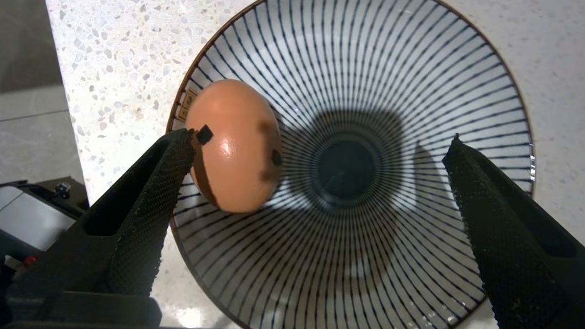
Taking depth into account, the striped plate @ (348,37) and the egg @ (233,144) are 82 mm apart.
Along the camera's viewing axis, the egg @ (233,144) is 130 mm out.
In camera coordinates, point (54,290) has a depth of 63 mm.
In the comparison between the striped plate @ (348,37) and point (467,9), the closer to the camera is the striped plate @ (348,37).
